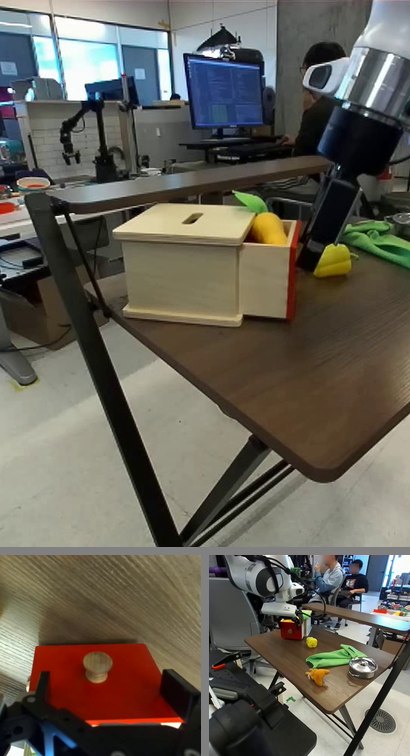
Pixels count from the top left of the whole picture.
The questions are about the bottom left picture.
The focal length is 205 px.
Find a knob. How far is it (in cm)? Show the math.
Position in the image: (97, 665)
Edges: (97, 651), (97, 683)
Apparent size = 683 - 651 = 32 px
Real size ≈ 2.7 cm
Depth = focal length * real size / apparent size = 205 * 2.7 / 32 = 17.3 cm
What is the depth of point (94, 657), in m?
0.173
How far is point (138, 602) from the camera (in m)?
0.200
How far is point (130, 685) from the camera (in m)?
0.170
